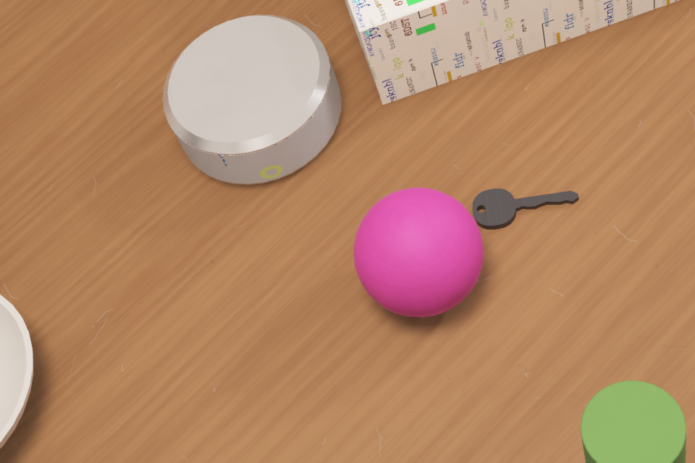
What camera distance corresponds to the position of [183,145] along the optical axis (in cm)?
62.3

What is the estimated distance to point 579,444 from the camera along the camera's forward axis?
52.7cm

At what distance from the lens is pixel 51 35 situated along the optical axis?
713mm

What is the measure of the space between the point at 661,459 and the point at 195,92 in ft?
1.037

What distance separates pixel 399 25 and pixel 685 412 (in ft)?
0.712

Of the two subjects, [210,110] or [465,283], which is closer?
[465,283]

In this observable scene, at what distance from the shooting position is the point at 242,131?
0.604 metres

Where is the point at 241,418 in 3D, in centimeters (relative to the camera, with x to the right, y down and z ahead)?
(-4.7, 8.3, 56.6)

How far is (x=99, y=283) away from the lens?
24.40 inches

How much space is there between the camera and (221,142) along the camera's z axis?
1.981 ft

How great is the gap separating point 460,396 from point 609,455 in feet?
0.500

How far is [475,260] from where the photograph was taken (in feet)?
1.777

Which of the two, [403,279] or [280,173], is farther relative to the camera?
[280,173]

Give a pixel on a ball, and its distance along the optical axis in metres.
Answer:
(418, 252), 0.529 metres

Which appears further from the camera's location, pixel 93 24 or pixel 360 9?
pixel 93 24

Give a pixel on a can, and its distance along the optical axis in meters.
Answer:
(253,99), 0.613 meters

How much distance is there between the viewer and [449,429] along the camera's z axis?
0.542 metres

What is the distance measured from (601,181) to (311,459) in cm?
18.4

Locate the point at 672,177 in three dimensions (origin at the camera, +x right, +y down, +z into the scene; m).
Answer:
(0.148, -0.025, 0.582)
